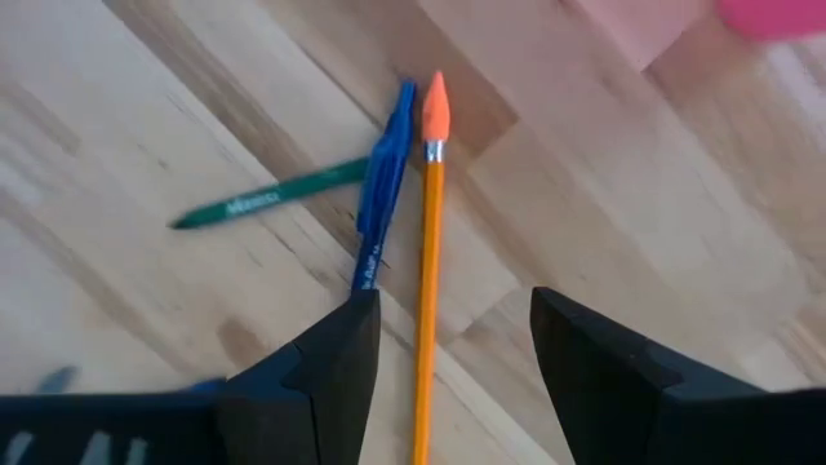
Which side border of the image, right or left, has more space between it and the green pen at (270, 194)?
right
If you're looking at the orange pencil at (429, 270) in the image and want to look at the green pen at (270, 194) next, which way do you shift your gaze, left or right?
left
